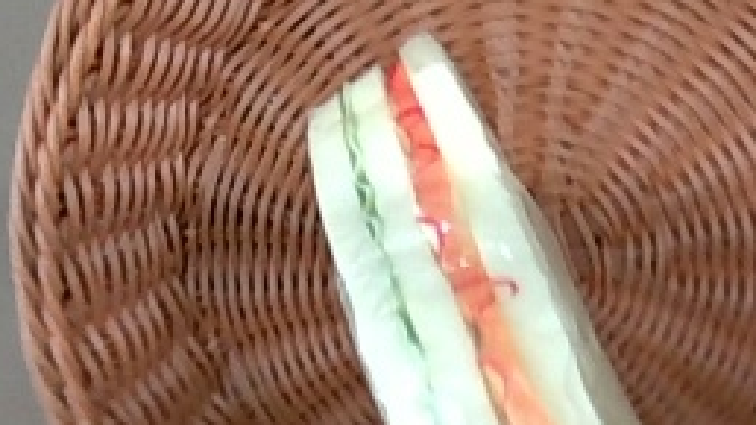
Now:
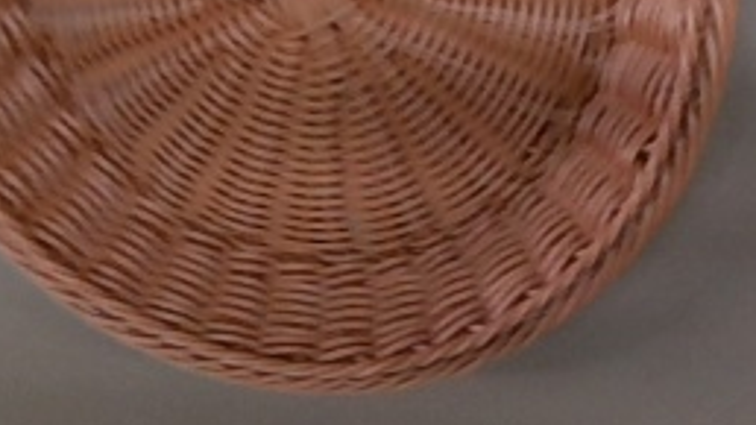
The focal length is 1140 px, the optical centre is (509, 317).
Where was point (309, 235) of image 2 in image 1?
out of view
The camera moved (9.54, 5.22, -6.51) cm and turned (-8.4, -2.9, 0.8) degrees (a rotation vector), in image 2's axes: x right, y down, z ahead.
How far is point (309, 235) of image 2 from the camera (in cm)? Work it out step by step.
In image 1: out of view, so can't triangulate
Depth by eye ≈ 45.0 cm
